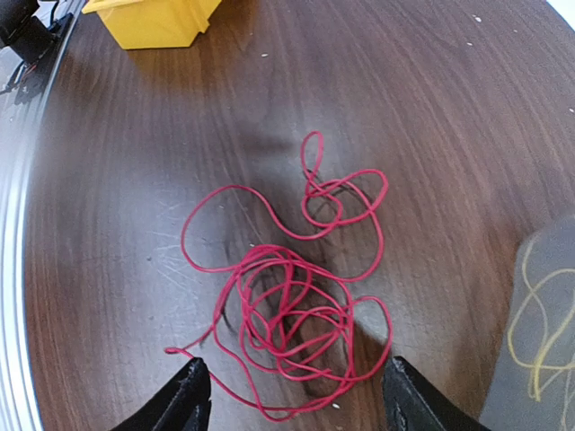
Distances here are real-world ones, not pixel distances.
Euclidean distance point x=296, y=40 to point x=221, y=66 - 7.3 cm
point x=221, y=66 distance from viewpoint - 25.3 cm
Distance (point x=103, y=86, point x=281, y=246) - 27.1 cm
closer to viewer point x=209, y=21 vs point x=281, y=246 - point x=281, y=246
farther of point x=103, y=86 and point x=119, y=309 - point x=103, y=86
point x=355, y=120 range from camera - 21.7 cm
